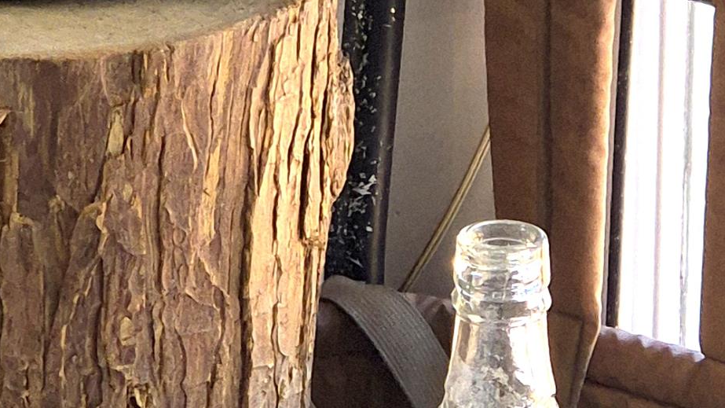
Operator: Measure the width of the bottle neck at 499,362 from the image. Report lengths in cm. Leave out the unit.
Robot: 3.3
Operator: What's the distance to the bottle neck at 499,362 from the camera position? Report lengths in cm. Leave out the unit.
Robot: 81.1
